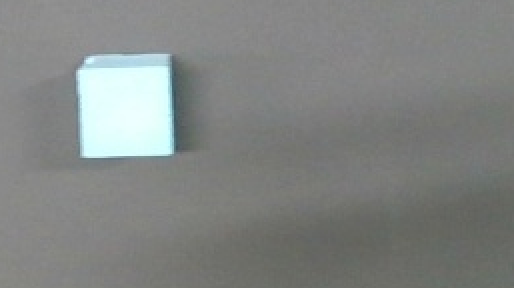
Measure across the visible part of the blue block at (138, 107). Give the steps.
Actual size ~ 6.4 cm
Edges: (77, 107), (177, 107)
Size in the image = 177 - 77 = 100 px
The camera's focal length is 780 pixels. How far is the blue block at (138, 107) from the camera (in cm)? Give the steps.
Depth = focal length * actual size / size in the image = 780 * 6.4 / 100 = 49.9 cm
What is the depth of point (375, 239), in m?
0.589
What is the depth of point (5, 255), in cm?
59.1
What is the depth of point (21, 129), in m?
0.567
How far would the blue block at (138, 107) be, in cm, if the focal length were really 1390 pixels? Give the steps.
Depth = focal length * actual size / size in the image = 1390 * 6.4 / 100 = 89.0 cm
